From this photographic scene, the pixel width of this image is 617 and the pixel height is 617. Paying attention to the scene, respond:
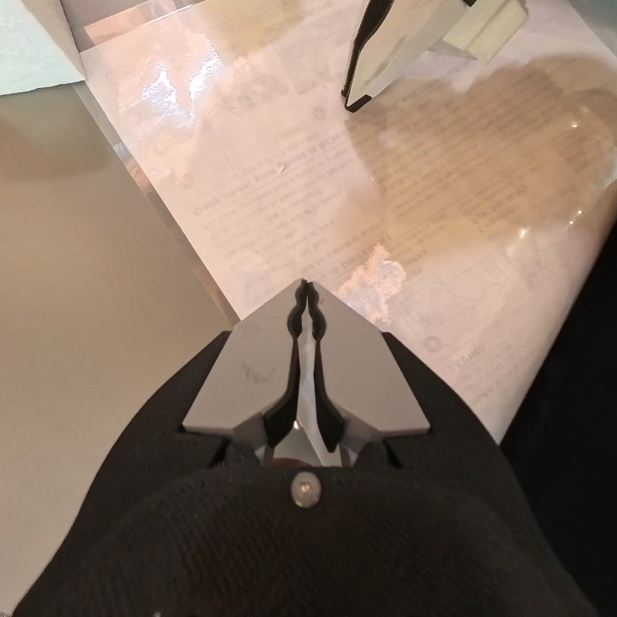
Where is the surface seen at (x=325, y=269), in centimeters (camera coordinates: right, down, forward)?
(1.0, -2.3, 15.4)

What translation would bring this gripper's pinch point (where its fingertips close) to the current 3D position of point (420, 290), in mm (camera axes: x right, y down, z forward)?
(68, 4, 4)

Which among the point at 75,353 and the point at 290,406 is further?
the point at 75,353

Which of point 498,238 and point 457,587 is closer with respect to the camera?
point 457,587

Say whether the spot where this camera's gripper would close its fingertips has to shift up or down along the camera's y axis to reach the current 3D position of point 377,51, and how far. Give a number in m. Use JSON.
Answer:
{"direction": "up", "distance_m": 0.105}

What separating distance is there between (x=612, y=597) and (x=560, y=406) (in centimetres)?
7.3

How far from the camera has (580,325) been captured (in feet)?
0.501

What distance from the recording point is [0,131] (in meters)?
0.126

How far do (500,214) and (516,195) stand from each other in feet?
0.059

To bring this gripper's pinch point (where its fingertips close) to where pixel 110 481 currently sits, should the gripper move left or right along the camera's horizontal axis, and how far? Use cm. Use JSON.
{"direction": "left", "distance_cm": 4.1}

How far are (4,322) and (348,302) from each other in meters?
0.176

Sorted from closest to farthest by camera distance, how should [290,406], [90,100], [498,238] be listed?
[290,406], [90,100], [498,238]

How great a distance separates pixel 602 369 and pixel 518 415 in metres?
0.046

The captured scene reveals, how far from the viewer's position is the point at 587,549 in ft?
0.361

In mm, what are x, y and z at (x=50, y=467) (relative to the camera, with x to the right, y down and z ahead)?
(-131, 81, 132)

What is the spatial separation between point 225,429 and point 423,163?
0.180 metres

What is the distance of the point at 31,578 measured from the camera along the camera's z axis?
0.131 m

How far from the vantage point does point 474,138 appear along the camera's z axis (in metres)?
0.165

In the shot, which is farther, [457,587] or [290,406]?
[290,406]

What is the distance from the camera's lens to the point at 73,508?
0.440ft

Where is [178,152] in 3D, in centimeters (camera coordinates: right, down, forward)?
(-7.1, -8.5, 14.0)

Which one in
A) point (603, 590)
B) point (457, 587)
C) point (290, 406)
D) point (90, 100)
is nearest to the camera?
point (457, 587)

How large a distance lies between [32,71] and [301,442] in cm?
22.6

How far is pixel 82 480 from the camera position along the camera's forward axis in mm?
135

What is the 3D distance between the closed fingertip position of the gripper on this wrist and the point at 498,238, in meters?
0.123

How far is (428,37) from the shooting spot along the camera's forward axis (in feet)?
0.359

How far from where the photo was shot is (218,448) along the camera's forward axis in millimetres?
60
